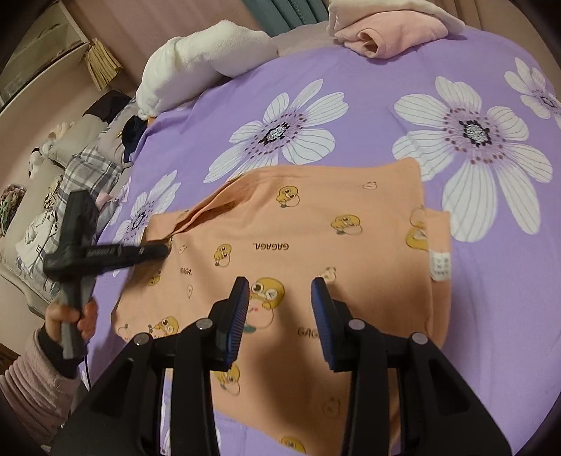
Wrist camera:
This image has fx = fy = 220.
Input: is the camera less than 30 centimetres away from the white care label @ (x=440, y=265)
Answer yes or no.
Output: Yes
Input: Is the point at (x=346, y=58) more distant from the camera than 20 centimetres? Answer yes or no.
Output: Yes
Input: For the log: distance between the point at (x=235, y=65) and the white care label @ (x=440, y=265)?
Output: About 51.6 centimetres
